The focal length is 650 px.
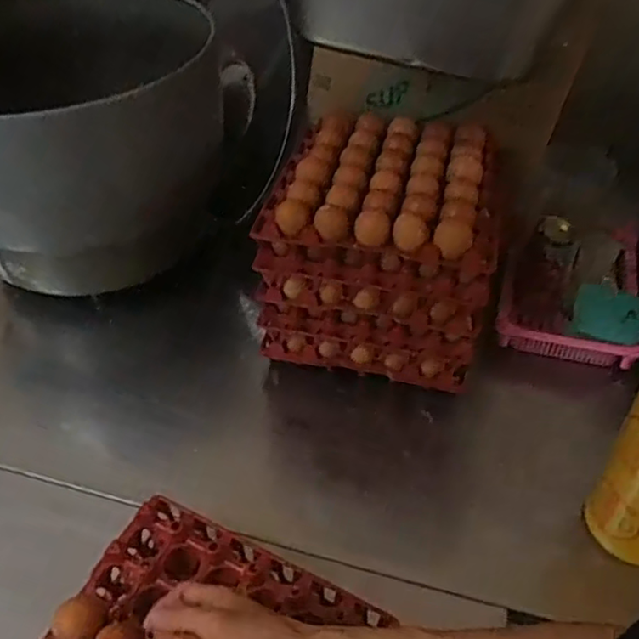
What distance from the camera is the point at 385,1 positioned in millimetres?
778

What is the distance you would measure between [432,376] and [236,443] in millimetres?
278

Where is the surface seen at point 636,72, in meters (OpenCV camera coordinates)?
(0.484, -0.377, 0.995)

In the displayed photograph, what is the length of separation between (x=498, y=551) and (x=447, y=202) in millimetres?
421

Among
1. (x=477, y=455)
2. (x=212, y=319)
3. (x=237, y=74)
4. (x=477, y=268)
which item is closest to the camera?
(x=477, y=268)

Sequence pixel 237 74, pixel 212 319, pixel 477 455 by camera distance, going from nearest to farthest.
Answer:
pixel 477 455
pixel 237 74
pixel 212 319

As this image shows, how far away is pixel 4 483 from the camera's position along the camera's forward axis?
2.660ft

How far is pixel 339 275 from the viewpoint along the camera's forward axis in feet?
2.618

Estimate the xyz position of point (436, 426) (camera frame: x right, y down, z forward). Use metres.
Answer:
(0.154, 0.142, 0.858)

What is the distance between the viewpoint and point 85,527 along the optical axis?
0.781m

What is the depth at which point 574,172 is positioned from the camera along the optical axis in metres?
1.022

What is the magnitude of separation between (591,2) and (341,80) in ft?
1.096

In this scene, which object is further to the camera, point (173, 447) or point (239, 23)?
point (239, 23)

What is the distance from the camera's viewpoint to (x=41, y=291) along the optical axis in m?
1.000

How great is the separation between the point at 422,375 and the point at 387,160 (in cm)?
28.9

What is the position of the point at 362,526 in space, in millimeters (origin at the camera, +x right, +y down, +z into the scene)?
(52, 250, 785)

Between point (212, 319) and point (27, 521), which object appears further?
point (212, 319)

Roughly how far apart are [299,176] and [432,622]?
1.740ft

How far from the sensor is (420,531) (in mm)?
785

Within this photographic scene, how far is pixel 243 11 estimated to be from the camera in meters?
1.065

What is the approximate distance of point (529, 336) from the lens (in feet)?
3.022

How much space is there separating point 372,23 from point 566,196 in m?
0.432
